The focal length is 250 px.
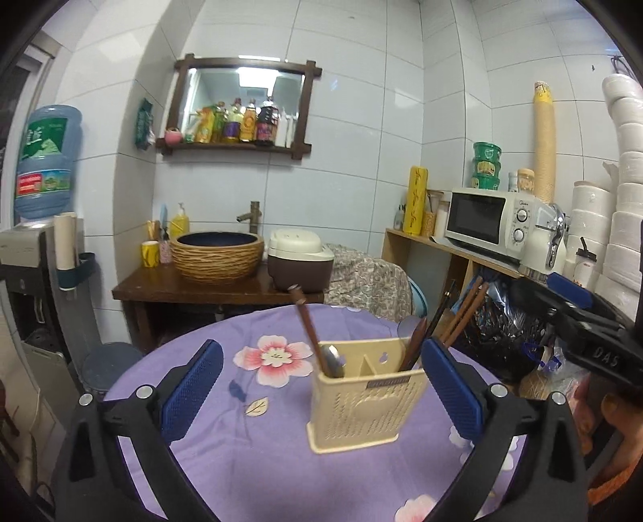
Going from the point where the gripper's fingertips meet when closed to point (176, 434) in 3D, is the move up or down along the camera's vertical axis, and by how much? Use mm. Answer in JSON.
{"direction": "down", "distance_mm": 22}

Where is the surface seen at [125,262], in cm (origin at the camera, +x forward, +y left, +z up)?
(74.5, 77.5, 2.7)

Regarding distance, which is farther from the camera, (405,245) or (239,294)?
(405,245)

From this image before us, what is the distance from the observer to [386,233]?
1.395 metres

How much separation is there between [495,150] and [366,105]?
729mm

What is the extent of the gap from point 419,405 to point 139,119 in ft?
4.015

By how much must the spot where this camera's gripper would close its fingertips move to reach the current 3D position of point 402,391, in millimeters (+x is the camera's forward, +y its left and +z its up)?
(119, -93, -106)

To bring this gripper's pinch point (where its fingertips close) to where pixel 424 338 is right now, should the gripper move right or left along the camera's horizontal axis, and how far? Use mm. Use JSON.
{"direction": "right", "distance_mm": 129}

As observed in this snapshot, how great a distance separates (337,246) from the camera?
119.6 centimetres

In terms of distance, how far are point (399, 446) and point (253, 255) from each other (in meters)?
0.745

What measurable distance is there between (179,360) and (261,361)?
0.169m

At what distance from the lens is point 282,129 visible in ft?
3.281

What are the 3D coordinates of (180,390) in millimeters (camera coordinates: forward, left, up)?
(69, 50, -43)

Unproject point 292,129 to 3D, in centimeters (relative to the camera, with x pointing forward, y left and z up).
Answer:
(105.5, 14.3, 68.0)

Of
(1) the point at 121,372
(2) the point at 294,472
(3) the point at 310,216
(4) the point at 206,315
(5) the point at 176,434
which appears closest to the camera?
(5) the point at 176,434

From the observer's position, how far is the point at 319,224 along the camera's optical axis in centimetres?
127.2

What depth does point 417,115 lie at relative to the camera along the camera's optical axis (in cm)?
122.7

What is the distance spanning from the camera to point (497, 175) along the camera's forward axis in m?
0.842

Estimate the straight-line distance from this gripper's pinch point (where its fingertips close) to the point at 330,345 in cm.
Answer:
16.6

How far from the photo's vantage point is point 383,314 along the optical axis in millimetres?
949

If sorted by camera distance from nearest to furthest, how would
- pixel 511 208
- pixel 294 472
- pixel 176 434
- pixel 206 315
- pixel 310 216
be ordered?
pixel 176 434
pixel 294 472
pixel 511 208
pixel 206 315
pixel 310 216

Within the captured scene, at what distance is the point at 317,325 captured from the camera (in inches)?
23.55

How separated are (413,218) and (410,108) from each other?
0.726 metres

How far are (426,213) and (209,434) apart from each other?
126.4cm

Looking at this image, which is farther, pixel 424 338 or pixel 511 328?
pixel 511 328

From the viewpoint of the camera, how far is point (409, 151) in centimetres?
128.7

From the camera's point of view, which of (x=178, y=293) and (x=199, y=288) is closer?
(x=178, y=293)
